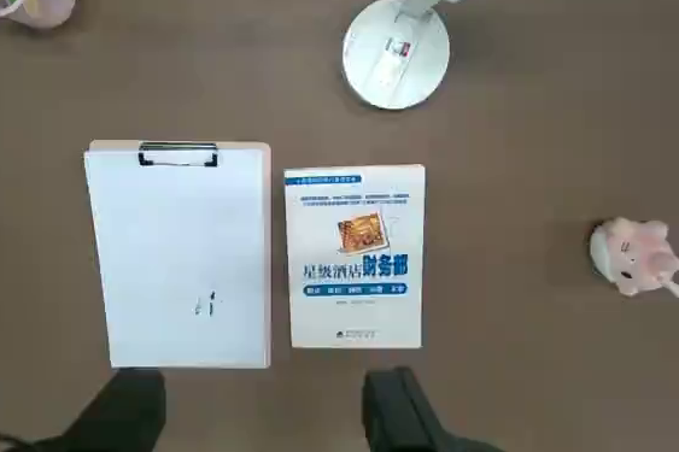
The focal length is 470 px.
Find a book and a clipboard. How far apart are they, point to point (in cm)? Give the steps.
Book: at (353, 218), depth: about 57.6 cm
Clipboard: at (181, 210), depth: about 58.3 cm
Difference in the image plane: about 21.5 cm
Depth difference = 58.3 - 57.6 = 0.7 cm
Distance = sqrt(difference in the image plane^2 + depth difference^2) = sqrt(21.5^2 + 0.7^2) = 21.5 cm
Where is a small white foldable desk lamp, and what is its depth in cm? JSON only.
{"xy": [396, 41], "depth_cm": 50.8}
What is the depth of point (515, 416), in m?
0.670
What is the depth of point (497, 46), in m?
0.536
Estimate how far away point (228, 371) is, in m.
0.654
